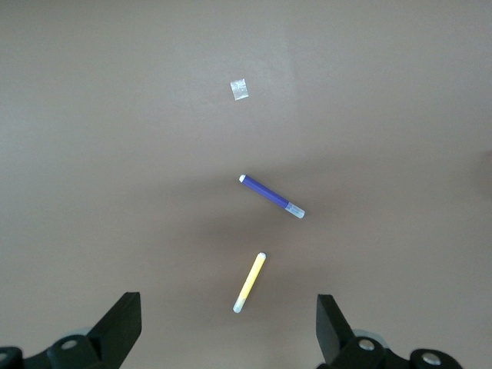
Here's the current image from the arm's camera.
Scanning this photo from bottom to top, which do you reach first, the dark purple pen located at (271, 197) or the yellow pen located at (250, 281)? the yellow pen
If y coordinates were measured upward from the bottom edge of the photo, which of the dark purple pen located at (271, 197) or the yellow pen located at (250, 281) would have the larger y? the dark purple pen
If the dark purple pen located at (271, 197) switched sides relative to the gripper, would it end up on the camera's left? yes
